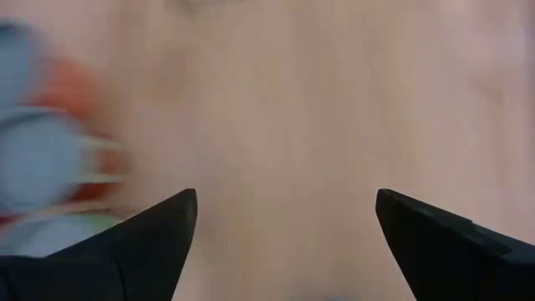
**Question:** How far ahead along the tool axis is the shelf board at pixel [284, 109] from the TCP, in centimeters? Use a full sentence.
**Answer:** The forward offset of the shelf board at pixel [284, 109] from the gripper's fingertips along the gripper's axis is 9.0cm.

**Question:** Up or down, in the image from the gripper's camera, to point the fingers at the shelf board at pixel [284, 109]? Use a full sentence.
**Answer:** In image space, the end effector points at the shelf board at pixel [284, 109] after moving up.

